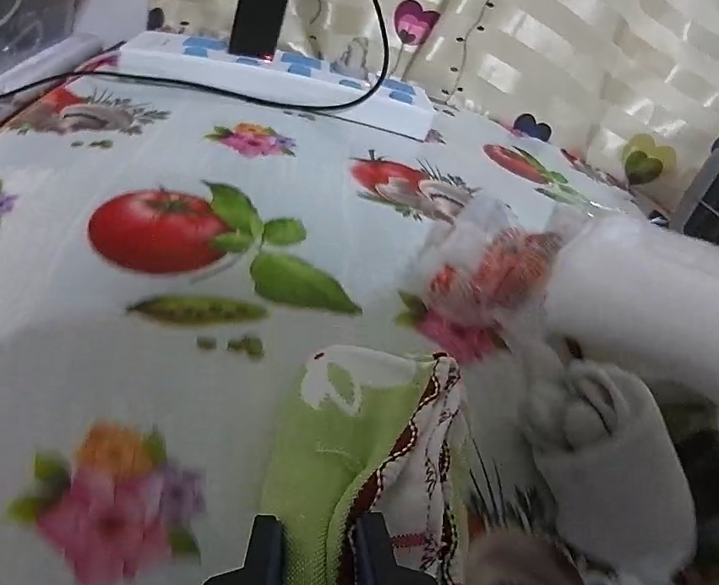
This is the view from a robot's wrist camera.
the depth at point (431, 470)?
124 mm.
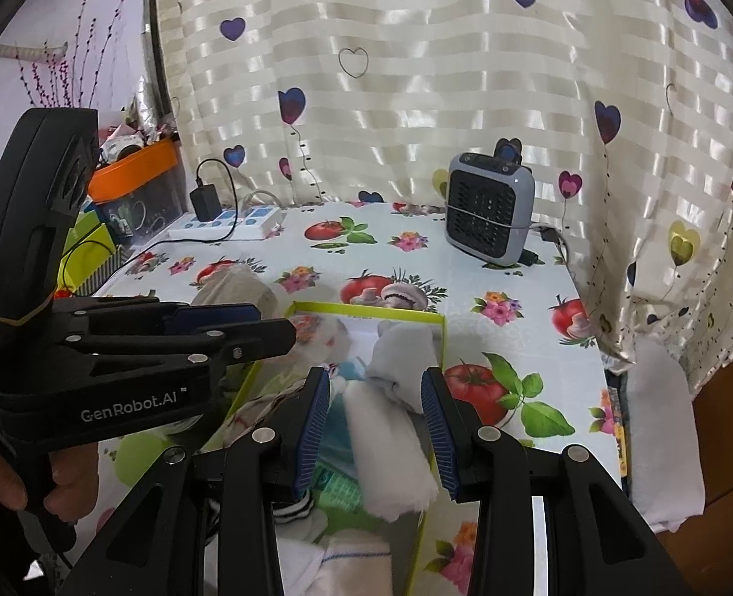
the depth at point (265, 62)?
396 mm.
